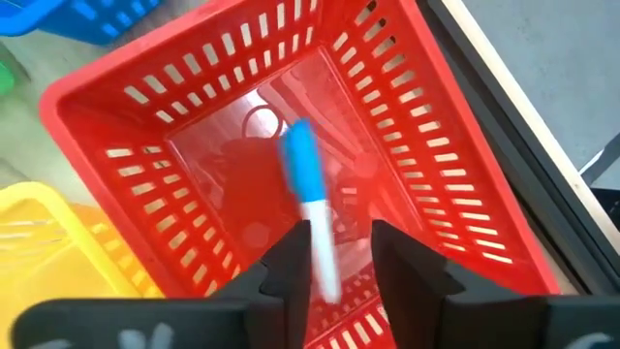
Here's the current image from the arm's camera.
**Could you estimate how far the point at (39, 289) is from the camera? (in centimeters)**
13.4

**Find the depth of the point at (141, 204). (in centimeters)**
9.9

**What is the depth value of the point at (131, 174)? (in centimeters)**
10.7

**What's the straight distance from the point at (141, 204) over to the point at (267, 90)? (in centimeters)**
7.6

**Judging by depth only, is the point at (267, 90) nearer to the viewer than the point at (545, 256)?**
yes

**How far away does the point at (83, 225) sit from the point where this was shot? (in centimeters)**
8.7

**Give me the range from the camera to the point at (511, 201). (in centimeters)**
10.7

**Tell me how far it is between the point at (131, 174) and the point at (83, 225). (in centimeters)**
2.5

